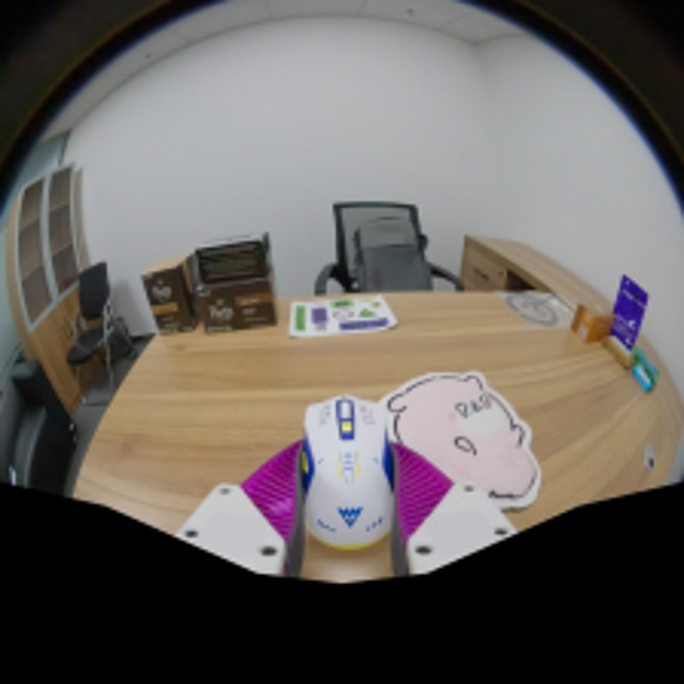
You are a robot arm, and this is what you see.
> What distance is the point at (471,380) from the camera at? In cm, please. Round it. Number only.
36
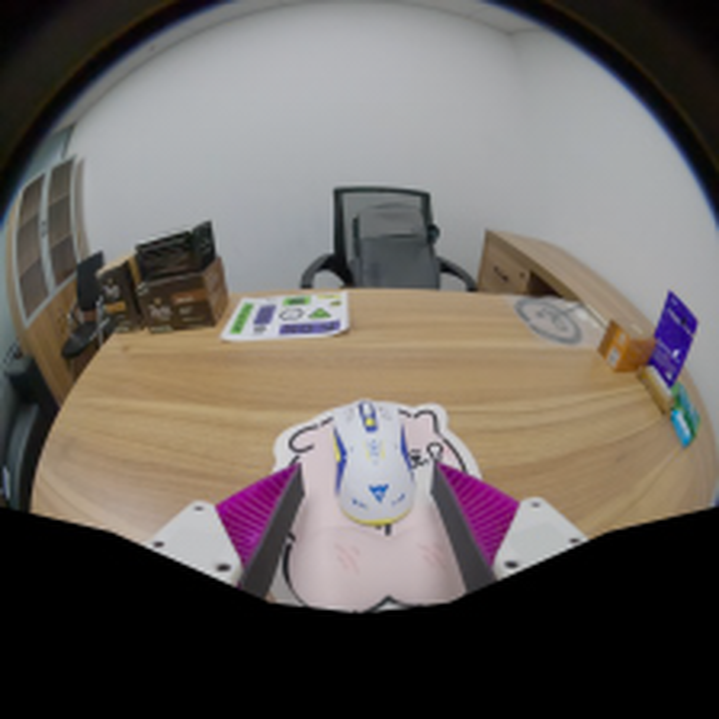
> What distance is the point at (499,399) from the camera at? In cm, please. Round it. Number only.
31
